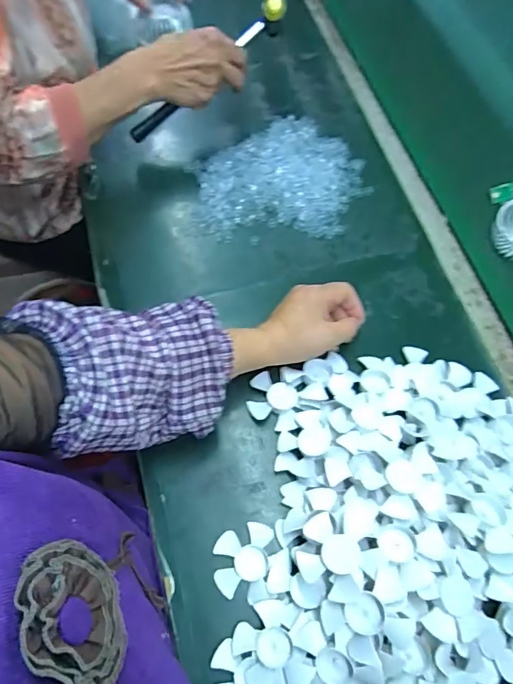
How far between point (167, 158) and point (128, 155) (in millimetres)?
55

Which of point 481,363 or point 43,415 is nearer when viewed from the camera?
point 43,415

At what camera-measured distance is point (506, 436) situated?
0.468 meters

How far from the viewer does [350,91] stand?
0.757 m

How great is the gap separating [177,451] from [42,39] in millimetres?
540

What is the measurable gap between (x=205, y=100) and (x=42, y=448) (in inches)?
20.01

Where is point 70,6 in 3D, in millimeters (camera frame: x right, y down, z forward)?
(-249, -435, 648)

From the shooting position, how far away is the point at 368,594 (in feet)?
1.145

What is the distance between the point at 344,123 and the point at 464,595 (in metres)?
0.623

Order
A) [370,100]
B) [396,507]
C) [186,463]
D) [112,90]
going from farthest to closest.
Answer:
1. [370,100]
2. [112,90]
3. [186,463]
4. [396,507]

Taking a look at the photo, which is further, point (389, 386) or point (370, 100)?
point (370, 100)

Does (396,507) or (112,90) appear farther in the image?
(112,90)

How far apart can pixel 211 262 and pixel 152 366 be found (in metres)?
0.256

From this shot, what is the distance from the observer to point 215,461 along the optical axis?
456mm

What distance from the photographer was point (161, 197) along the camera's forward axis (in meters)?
0.650

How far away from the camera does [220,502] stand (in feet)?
1.430

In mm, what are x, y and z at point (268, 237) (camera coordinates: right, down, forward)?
(13, -127, 603)

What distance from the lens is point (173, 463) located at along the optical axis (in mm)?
452

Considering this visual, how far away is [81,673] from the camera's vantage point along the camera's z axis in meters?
0.189

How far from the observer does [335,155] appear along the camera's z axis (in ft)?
2.202

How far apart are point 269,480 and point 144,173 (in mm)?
474

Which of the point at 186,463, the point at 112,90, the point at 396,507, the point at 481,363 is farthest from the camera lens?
the point at 112,90

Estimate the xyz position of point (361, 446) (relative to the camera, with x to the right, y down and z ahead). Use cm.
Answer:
(9.8, 10.2, 42.9)
